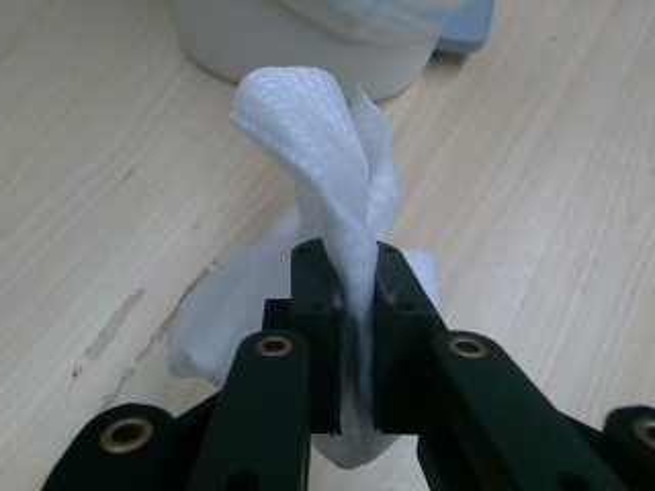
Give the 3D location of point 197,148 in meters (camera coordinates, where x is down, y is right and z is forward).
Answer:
(-0.062, -0.084, 0.280)

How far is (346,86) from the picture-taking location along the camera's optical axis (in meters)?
0.280

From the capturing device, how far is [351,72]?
268mm

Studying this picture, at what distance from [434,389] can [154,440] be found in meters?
0.042

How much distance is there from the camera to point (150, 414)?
0.195 ft

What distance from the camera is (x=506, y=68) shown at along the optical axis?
1.038ft

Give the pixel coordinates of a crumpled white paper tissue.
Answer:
(326, 144)

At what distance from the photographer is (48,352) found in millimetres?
229

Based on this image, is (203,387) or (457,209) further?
(457,209)

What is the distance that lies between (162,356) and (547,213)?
23.7 cm

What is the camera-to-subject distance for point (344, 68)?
0.264 meters

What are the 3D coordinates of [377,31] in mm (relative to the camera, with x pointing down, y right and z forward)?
(-112, 26, 233)

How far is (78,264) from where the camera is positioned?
0.248 meters

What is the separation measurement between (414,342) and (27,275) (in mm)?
251

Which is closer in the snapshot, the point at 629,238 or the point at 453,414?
the point at 453,414

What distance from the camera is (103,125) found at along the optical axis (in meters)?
0.285

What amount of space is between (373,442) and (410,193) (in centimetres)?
19.8

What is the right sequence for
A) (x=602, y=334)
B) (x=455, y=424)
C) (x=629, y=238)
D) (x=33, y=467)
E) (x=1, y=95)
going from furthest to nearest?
(x=1, y=95), (x=629, y=238), (x=602, y=334), (x=33, y=467), (x=455, y=424)
